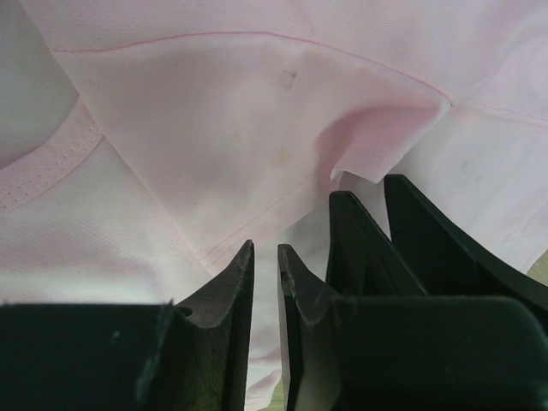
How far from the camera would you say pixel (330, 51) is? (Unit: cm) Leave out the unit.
16.0

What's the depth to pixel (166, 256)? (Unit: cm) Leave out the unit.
17.8

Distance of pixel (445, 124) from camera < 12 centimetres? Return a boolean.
False

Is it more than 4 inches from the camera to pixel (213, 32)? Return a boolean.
True

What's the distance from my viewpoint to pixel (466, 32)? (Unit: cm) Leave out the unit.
19.2

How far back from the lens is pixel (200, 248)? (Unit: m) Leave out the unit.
0.185

